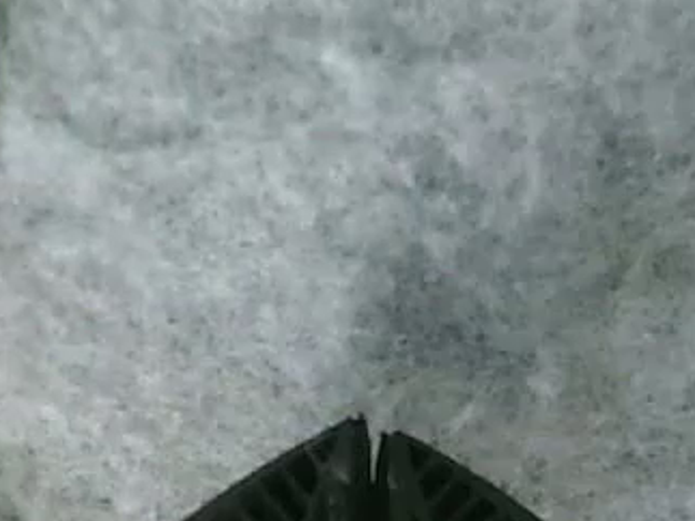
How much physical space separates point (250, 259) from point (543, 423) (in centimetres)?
4.4

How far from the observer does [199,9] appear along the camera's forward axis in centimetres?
11.4

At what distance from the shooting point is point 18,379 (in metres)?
0.130

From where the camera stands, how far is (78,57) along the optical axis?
117 mm

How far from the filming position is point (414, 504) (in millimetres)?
108

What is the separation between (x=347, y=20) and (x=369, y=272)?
0.030 m

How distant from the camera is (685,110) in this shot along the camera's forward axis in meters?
0.112

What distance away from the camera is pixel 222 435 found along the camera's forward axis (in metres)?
0.130

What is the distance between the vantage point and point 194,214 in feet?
0.397

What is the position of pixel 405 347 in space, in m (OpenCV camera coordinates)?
(0.007, 0.011, 0.124)

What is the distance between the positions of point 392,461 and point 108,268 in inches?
1.68

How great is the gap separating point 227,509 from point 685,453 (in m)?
0.061

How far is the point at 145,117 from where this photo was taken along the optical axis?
0.388 ft

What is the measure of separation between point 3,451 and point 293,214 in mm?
51

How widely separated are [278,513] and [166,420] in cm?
3.0

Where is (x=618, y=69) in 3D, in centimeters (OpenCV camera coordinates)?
(3.1, -2.2, 11.1)

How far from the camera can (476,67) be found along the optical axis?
0.113 metres

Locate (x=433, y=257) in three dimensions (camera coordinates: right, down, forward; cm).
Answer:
(1.1, 0.0, 12.0)
